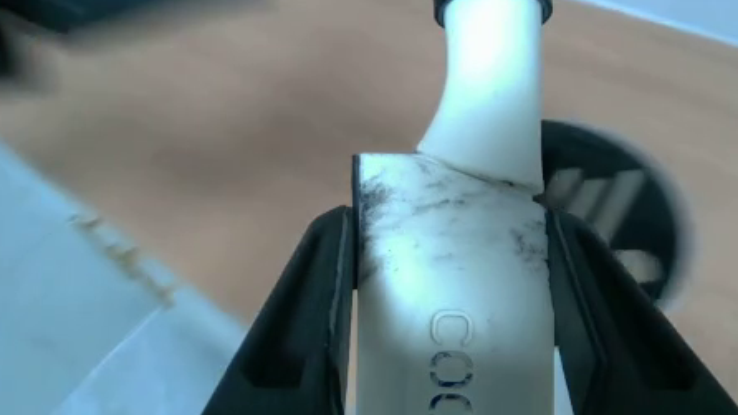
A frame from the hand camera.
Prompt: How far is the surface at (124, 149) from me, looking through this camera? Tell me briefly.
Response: The distance between the lens and the surface at (124, 149) is 69 centimeters.

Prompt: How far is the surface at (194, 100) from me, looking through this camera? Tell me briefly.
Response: The distance between the lens and the surface at (194, 100) is 74 centimeters.

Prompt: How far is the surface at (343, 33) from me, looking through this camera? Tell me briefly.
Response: The distance between the lens and the surface at (343, 33) is 79 centimeters.

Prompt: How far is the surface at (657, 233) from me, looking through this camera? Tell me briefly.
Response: The distance between the lens and the surface at (657, 233) is 26 centimeters.

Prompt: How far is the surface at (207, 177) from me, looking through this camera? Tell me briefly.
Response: The distance between the lens and the surface at (207, 177) is 64 centimeters.

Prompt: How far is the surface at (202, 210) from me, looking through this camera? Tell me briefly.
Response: The distance between the lens and the surface at (202, 210) is 60 centimeters.

